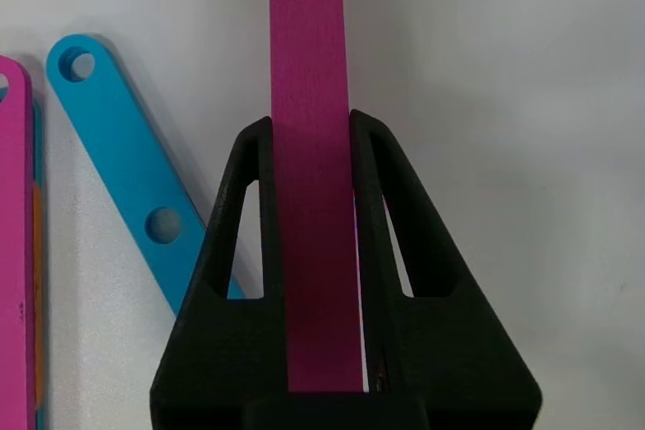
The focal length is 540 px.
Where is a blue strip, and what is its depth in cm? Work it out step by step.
Location: (99, 102)
Endpoints: (104, 183), (164, 151)
Apparent size = √((164 − 104)² + (183 − 151)²) = 68 px
Real size ≈ 1.8 cm
Depth = focal length × real size ÷ apparent size = 540 × 1.8 ÷ 68 = 14.3 cm
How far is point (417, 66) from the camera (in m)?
0.15
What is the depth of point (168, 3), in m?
0.15
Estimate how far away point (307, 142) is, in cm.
12.5
